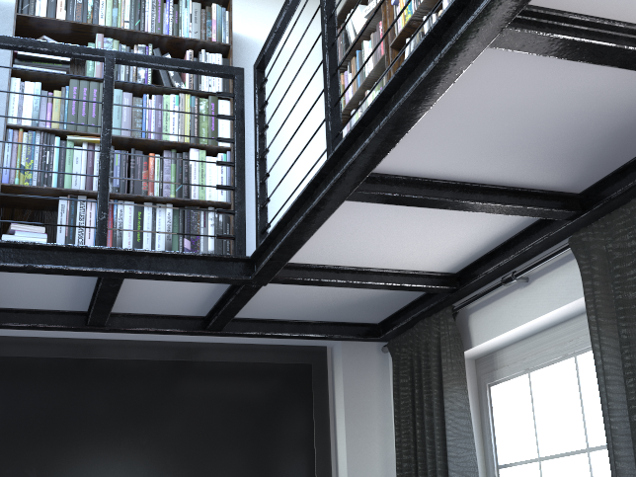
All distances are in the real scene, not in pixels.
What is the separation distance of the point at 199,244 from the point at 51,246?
100 centimetres

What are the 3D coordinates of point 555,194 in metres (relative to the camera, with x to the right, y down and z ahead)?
(0.76, -0.14, 2.79)

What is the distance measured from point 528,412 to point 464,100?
5.48 feet

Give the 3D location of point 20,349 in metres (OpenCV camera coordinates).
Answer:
(-1.35, 0.50, 4.00)

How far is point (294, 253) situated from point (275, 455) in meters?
1.53

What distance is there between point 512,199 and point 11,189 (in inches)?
88.3

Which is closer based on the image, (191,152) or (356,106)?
(191,152)

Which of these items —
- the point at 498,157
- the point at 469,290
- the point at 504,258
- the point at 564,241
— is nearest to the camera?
the point at 498,157

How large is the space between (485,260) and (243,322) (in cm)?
131

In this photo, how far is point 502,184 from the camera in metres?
2.73

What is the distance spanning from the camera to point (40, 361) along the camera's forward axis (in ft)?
13.2

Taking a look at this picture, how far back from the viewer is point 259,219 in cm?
336

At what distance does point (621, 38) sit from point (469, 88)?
38 centimetres

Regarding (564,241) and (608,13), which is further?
(564,241)

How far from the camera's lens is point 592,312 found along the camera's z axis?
106 inches

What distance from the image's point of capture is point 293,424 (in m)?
4.29

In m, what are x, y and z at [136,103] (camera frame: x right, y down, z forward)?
(-0.86, -0.64, 4.16)

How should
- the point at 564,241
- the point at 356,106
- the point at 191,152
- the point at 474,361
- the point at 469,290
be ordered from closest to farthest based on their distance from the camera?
the point at 564,241
the point at 469,290
the point at 474,361
the point at 191,152
the point at 356,106

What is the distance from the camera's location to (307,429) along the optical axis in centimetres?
430

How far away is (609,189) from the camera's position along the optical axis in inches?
107

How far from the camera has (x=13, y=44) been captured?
11.0 ft

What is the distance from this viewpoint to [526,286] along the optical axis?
127 inches

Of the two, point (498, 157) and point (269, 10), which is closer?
point (498, 157)
